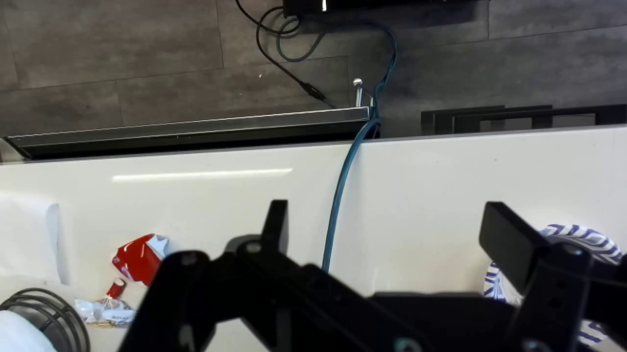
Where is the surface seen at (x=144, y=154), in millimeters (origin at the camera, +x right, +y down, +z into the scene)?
(-239, -32, 501)

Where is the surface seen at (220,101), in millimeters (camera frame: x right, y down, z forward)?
(-370, -294, 1383)

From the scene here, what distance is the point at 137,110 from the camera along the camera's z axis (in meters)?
1.457

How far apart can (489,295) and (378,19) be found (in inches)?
41.87

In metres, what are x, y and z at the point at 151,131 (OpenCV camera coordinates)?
(-0.241, -0.067, 0.525)

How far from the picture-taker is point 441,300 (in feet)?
0.308

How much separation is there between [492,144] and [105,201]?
20.62 inches

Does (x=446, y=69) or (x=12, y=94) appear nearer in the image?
(x=446, y=69)

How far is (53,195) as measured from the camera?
535 millimetres

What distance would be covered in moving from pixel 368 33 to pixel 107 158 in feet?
3.268

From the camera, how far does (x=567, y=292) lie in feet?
0.288

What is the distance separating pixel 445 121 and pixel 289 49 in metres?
0.715

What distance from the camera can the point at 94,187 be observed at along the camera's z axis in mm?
519

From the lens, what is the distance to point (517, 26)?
45.64 inches

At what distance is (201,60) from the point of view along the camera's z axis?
53.76 inches

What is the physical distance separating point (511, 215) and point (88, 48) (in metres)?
1.723

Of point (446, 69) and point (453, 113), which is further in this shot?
point (446, 69)

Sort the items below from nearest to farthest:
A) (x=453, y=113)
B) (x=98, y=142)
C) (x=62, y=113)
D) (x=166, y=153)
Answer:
(x=166, y=153), (x=98, y=142), (x=453, y=113), (x=62, y=113)

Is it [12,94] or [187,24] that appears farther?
[12,94]

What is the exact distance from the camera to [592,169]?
1.307 feet

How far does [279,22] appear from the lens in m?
1.289

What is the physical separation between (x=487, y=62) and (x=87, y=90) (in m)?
1.536

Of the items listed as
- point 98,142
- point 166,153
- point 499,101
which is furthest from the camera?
point 499,101
